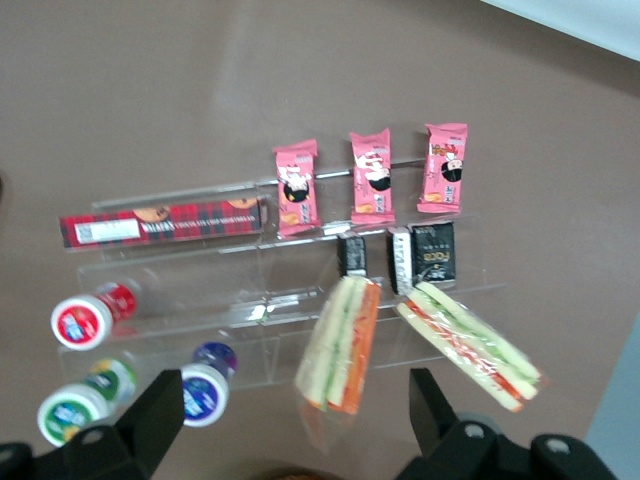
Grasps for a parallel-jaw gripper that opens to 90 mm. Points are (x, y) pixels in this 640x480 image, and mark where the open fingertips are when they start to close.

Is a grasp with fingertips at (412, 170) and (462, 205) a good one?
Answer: Yes

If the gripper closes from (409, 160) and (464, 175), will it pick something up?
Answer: Yes

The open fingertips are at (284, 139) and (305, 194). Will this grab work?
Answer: No

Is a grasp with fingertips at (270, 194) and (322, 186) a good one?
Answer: No

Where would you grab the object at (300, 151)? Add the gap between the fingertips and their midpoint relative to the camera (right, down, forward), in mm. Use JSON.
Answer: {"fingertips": [[274, 177], [317, 175]], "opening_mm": 60, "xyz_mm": [-40, -89, 535]}

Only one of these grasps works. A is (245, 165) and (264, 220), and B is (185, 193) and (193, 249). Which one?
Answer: B

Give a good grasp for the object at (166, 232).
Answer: [[167, 198], [174, 247]]

